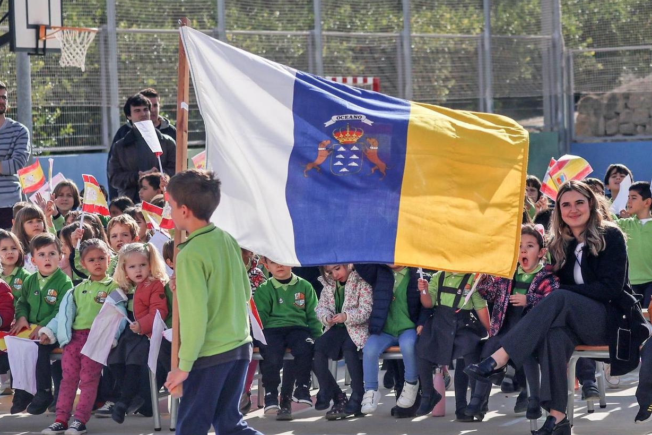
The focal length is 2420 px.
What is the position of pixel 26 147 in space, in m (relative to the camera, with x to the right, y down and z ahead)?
(-2.73, -0.63, 22.17)

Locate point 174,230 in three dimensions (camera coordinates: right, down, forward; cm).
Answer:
(-82, 7, 1319)

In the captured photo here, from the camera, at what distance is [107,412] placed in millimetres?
16853

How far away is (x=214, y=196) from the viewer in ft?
37.8

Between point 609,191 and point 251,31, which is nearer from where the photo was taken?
point 609,191

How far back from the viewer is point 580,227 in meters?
15.0

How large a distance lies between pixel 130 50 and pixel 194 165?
20.6 metres

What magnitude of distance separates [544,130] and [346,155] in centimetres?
3114

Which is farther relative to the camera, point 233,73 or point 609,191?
point 609,191

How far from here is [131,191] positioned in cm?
2310

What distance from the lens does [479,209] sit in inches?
573

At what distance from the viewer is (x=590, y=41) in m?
44.8

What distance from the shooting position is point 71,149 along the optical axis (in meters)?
37.7

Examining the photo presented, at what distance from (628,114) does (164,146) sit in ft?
71.0

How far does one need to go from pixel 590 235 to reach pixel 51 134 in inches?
912

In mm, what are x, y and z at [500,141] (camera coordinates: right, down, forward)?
(1067, -464, 14794)

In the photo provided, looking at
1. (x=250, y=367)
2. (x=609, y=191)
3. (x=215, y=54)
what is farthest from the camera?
(x=609, y=191)

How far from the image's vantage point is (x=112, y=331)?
1628 centimetres

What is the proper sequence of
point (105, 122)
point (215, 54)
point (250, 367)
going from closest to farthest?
point (215, 54) < point (250, 367) < point (105, 122)

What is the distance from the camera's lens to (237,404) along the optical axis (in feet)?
38.1

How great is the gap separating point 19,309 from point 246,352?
5879mm

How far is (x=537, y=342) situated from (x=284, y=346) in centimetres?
261

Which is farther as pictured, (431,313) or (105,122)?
(105,122)
